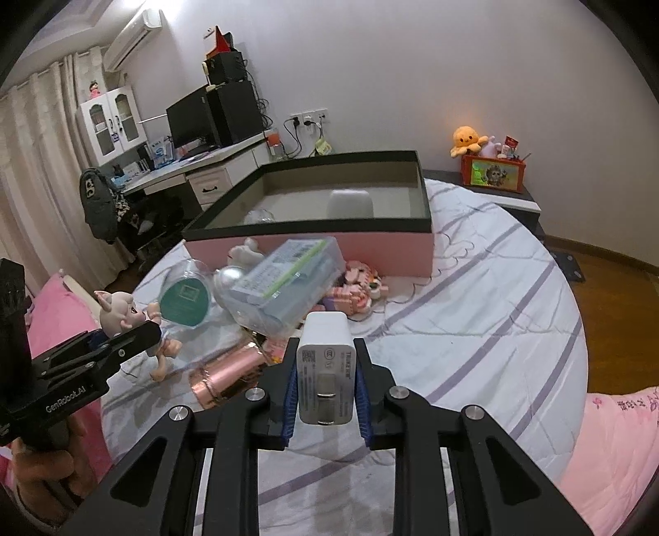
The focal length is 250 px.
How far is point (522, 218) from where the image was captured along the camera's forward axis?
2.901ft

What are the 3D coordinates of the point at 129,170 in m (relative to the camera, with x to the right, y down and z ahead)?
(-1.902, -1.093, 1.752)

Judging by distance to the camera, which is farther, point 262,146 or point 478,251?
point 262,146

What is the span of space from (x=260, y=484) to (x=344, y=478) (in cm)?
5.1

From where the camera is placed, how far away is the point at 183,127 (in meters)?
1.375

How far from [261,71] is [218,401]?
172.4 cm

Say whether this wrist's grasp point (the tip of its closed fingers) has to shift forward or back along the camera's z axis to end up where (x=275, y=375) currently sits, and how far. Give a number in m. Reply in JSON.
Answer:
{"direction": "back", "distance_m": 0.041}

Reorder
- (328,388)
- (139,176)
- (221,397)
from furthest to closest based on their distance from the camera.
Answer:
1. (139,176)
2. (221,397)
3. (328,388)

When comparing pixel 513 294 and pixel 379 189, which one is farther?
pixel 379 189

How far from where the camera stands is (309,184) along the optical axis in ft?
1.413

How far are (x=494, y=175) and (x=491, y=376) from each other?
1215 millimetres

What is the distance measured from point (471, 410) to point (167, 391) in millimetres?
220

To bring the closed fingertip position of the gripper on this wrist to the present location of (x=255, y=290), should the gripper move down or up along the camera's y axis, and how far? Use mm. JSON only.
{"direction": "up", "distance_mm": 31}

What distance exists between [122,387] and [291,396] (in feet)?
0.747

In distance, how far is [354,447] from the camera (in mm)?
128

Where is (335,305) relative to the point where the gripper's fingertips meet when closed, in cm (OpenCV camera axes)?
(0.7, -1.8, 7.4)

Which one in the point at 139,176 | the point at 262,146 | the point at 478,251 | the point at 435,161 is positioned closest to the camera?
the point at 478,251

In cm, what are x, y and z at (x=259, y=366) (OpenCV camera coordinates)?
(-4.0, 5.2, 14.7)

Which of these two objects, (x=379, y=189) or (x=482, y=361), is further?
(x=379, y=189)

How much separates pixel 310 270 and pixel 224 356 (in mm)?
85

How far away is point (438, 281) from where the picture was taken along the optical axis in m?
0.214

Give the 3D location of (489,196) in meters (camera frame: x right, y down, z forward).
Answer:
(0.754, -0.391, 0.933)

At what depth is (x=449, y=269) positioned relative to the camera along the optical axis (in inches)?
8.75

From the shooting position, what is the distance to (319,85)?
1.122 m

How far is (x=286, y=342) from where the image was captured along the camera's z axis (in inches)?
6.84

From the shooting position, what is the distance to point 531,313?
0.529ft

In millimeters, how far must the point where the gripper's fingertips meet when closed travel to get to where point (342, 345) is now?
39
